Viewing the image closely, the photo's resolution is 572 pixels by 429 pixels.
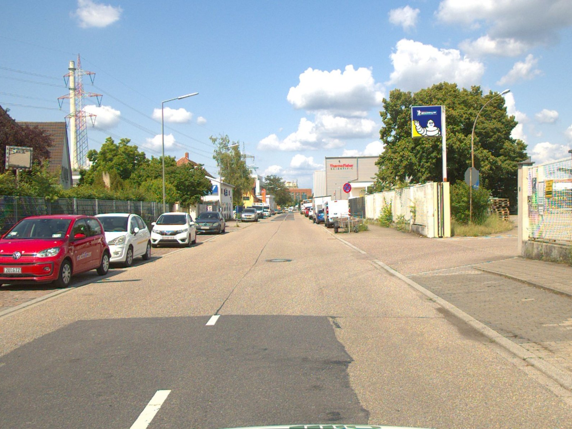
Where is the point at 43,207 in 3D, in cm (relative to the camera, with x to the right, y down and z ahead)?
(-863, -25, 2080)

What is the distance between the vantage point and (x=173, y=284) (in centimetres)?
1264

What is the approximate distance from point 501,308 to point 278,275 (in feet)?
19.7

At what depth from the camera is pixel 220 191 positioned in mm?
70498

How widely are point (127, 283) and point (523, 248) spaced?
12.5 meters

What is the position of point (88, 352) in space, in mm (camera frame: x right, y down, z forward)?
(-2191, 1467, 6508)

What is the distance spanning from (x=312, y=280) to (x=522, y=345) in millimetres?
6328

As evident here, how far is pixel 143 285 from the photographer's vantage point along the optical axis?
12556 mm

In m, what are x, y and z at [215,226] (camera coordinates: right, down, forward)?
(-4.54, 0.77, 37.58)

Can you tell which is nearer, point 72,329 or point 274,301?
point 72,329

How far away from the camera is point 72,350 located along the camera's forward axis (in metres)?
6.81

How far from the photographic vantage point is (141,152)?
56.1 meters

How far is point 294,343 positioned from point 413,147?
4978cm

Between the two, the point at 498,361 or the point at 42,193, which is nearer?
the point at 498,361

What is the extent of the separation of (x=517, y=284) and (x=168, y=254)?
1392cm

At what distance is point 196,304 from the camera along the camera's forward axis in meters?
9.65

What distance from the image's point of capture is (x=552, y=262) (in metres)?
13.5

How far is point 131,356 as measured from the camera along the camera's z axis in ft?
20.6

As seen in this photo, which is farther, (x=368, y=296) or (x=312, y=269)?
(x=312, y=269)

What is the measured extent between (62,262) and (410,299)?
716 centimetres

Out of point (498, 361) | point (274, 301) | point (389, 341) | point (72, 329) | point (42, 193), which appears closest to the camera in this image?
point (498, 361)

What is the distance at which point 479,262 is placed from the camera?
14895mm

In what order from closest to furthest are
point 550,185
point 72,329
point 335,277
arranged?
point 72,329 → point 335,277 → point 550,185
